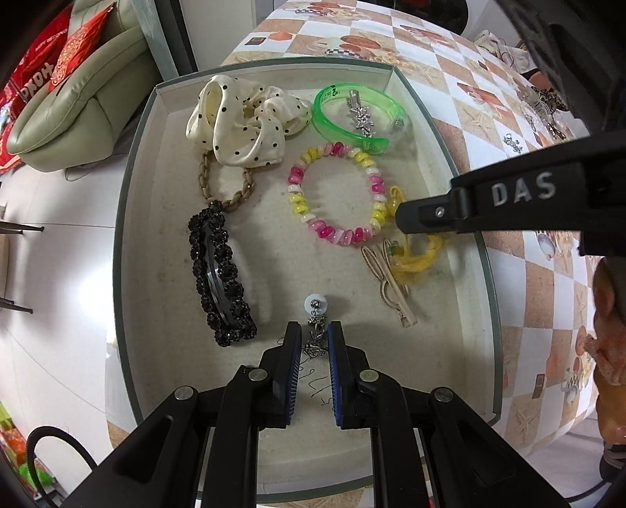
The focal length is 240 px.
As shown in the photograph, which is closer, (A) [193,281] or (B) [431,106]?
(A) [193,281]

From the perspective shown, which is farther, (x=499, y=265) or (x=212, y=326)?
(x=499, y=265)

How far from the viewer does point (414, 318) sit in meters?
0.135

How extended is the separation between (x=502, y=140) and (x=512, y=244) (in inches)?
5.57

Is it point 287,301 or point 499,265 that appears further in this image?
point 499,265

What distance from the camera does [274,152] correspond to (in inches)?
5.27

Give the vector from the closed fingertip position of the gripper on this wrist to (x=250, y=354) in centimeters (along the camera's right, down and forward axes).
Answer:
(-3.6, 1.4, -0.5)

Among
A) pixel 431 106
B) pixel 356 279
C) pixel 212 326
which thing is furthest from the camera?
pixel 431 106

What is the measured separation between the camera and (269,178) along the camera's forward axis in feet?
0.482

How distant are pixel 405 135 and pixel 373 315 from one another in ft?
0.480

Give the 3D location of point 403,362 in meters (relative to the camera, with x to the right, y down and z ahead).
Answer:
(0.054, 0.058, 0.133)

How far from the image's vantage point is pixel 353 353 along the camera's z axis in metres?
0.094

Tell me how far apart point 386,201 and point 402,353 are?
3.80 inches

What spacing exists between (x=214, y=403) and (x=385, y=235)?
13.1 centimetres

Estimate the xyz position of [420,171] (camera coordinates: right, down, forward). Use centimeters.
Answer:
(8.1, -7.4, 16.4)

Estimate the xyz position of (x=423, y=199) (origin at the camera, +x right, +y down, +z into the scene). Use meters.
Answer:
(0.057, -0.036, 0.115)

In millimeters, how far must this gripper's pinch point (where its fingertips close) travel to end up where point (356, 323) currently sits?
24

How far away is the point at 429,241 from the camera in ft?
0.483

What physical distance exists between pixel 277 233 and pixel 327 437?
128 millimetres

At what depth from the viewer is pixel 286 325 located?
13.1 cm

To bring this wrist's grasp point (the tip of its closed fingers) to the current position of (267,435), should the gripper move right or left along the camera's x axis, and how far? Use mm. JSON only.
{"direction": "left", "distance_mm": 29}

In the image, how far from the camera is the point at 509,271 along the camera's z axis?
16.0 cm

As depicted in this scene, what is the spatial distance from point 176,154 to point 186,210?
5.3 centimetres

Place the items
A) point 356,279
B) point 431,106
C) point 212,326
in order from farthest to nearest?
1. point 431,106
2. point 356,279
3. point 212,326

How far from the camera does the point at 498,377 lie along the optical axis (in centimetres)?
10.9

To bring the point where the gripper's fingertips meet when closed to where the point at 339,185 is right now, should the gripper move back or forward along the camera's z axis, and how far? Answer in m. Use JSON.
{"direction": "forward", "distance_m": 0.020}

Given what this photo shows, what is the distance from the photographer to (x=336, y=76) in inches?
6.34
